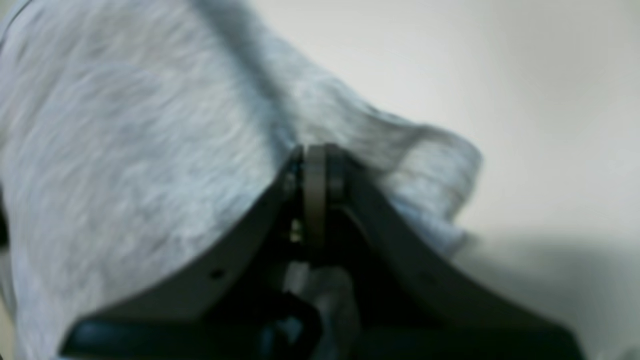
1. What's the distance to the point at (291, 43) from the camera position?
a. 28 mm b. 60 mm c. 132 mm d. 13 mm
c
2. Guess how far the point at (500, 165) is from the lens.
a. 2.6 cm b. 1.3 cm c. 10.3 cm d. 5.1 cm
c
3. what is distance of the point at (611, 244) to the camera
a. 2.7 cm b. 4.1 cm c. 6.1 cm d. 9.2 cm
d
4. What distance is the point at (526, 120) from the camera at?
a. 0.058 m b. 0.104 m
b
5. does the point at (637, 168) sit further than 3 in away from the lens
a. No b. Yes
b
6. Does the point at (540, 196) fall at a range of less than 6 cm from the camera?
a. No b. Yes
a
